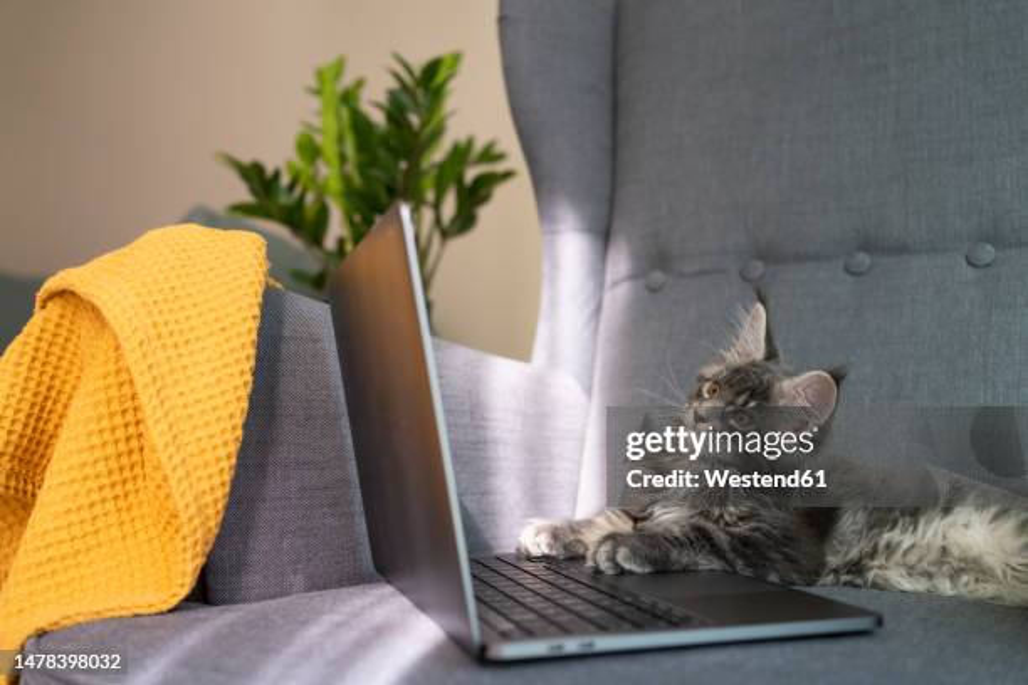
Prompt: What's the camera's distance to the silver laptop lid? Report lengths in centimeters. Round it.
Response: Approximately 70 centimetres.

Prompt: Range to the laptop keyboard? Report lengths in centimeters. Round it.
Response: Approximately 71 centimetres.

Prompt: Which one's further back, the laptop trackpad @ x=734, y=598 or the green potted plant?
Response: The green potted plant.

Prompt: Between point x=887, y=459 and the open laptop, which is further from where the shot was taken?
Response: Point x=887, y=459.

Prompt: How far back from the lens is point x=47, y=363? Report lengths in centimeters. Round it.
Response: Approximately 81 centimetres.

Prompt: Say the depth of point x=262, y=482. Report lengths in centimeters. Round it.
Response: Approximately 83 centimetres.

